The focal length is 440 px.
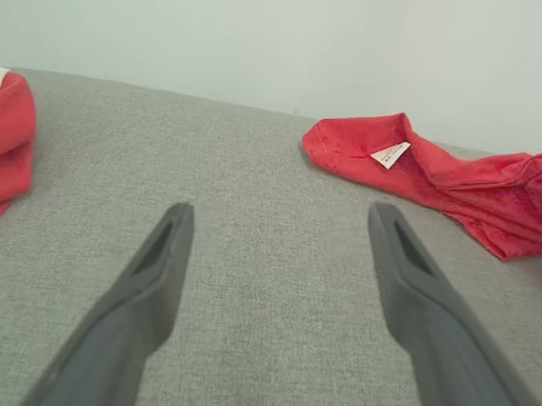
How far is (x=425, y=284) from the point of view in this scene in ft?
0.254

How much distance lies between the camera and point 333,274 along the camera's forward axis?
25.1cm

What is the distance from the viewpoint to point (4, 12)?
1.748 ft

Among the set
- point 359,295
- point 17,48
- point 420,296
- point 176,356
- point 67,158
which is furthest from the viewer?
point 17,48

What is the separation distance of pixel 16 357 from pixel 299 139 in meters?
0.261

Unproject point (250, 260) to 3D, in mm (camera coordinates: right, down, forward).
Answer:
(-11, 31, 247)

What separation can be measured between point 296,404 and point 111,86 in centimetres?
33.2

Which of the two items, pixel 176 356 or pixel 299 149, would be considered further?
pixel 299 149

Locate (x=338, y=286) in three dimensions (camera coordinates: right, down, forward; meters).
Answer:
(0.036, 0.045, 0.244)

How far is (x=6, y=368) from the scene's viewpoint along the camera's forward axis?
181mm

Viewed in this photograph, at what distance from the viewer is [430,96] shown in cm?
62.0

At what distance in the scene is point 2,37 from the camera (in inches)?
21.70

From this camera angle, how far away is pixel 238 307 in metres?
0.222

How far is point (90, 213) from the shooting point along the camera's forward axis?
252 millimetres

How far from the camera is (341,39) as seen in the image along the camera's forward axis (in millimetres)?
568

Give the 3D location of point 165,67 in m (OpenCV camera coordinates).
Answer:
(-0.142, -0.183, 0.582)

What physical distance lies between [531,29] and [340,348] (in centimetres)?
56.1

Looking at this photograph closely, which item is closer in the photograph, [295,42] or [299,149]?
[299,149]

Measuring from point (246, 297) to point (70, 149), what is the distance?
164mm

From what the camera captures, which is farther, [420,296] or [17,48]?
[17,48]

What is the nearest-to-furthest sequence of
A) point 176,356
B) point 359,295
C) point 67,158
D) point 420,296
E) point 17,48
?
point 420,296
point 176,356
point 359,295
point 67,158
point 17,48

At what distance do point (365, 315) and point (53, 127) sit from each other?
251mm

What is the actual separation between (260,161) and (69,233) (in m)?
0.145
